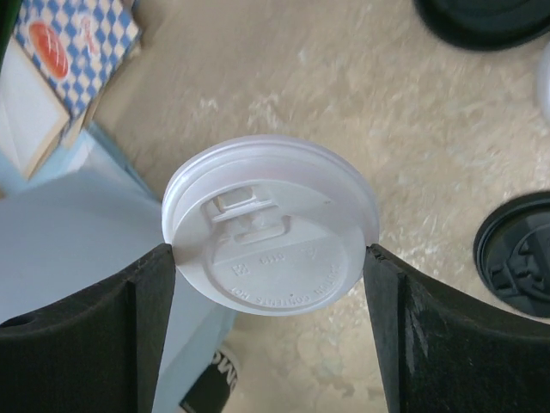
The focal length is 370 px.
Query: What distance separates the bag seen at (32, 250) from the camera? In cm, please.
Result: 27.7 cm
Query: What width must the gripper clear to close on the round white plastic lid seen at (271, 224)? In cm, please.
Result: 8.5 cm
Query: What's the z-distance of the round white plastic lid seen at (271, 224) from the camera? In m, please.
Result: 0.142 m
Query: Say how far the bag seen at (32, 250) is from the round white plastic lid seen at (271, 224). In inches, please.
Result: 8.9 in
